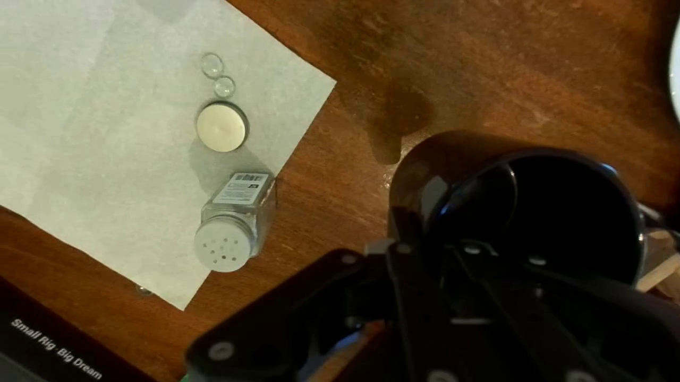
Q: What's the z-distance of the spot at (36, 224) from the camera? [inches]
A: 14.9 inches
Q: please estimate depth for the spot at (462, 59)
[inches]
A: 12.7 inches
Q: I'd like the distance from the camera to the spot at (108, 37). [inches]
A: 12.5 inches
Q: I'd like the distance from the camera to the spot at (180, 203). [inches]
A: 14.6 inches
Q: Depth to the spot at (496, 49), please. [inches]
A: 12.6 inches
Q: What's the distance between the spot at (180, 203) and the spot at (36, 224)? [inches]
A: 5.7 inches
Q: In this picture, how far from the camera is the spot at (300, 210)? [inches]
A: 14.7 inches
Q: At what distance from the camera does the spot at (3, 352) appear? [inches]
A: 14.3 inches
